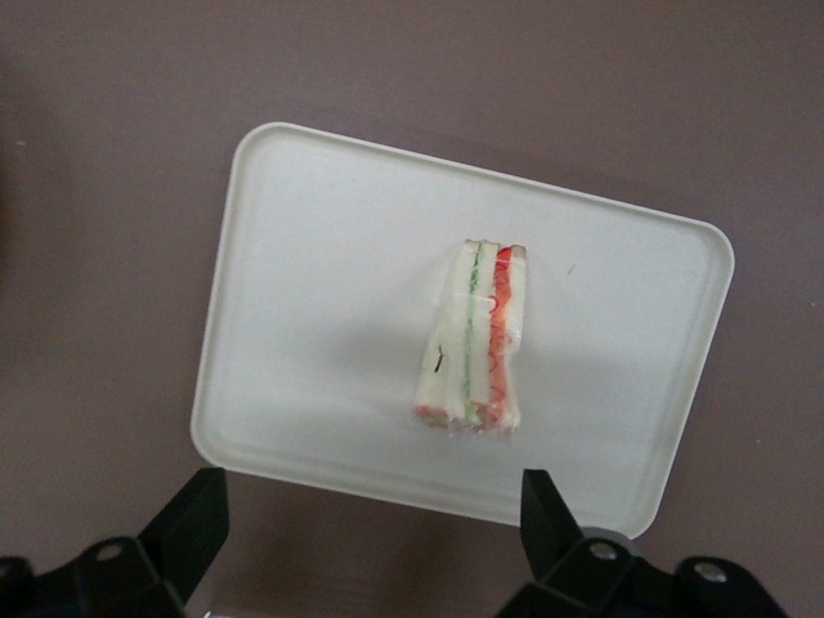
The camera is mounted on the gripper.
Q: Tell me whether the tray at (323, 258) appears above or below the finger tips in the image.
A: above
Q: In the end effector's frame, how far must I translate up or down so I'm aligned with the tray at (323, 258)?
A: up 5.9 centimeters
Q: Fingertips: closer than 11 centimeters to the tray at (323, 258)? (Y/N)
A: N
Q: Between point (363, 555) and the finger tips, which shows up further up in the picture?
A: the finger tips
